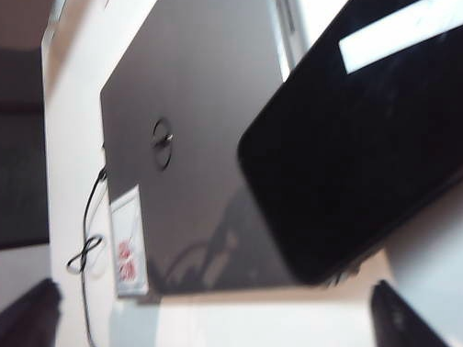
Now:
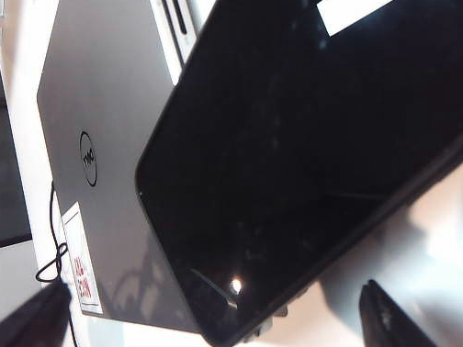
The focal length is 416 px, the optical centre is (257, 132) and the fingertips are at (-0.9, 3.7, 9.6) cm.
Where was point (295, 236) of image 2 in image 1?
[397, 185]
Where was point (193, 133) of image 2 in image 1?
[308, 105]
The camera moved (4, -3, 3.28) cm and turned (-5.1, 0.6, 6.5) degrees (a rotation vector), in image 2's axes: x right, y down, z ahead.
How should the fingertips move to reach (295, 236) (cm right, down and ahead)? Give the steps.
Match in image 1: (397, 185)
Lens distortion: small
Without the rotation = (397, 185) rotated by (5.1, -0.6, -6.5) degrees = (394, 132)
Shift in y = 132 - 236 = -104 px
Pixels from centre = 132 - 132 = 0 px
Depth = (focal length * move down - pixels from centre * move ahead) / shift = (416 * (-3) - 0 * 3.28) / (-104) = (-1248 - 0) / (-104) = -1248 / (-104) = 12.0 cm
Right of the camera = (x - centre x) * depth / focal length = (295 - 257) * 12.0 / 416 = 1.1 cm
Down from the camera = (y - centre y) * depth / focal length = (236 - 132) * 12.0 / 416 = 3.0 cm
Offset = (right, down, depth) - fingertips = (1.1, 3.0, 12.0) - (-0.9, 3.7, 9.6) = (2.0, -0.7, 2.4) cm
If I closed now, would that point be between the fingertips? no
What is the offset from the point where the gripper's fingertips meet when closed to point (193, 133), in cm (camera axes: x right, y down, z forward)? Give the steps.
Match in image 1: (308, 105)
Lens distortion: small
Without the rotation = (308, 105) rotated by (5.1, -0.6, -6.5) degrees = (299, 62)
Shift in x = 299 - 193 = 106 px
Pixels from centre = 299 - 257 = 42 px
Depth = (focal length * move right - pixels from centre * move ahead) / shift = (416 * 4 - 42 * 3.28) / 106 = (1664 - 137.76) / 106 = 1526.24 / 106 = 14.4 cm
Right of the camera = (x - centre x) * depth / focal length = (193 - 257) * 14.4 / 416 = -2.2 cm
Down from the camera = (y - centre y) * depth / focal length = (133 - 132) * 14.4 / 416 = 0.0 cm
Offset = (right, down, depth) - fingertips = (-2.2, 0.0, 14.4) - (-0.9, 3.7, 9.6) = (-1.3, -3.7, 4.8) cm
If I closed now, would that point be between the fingertips? no
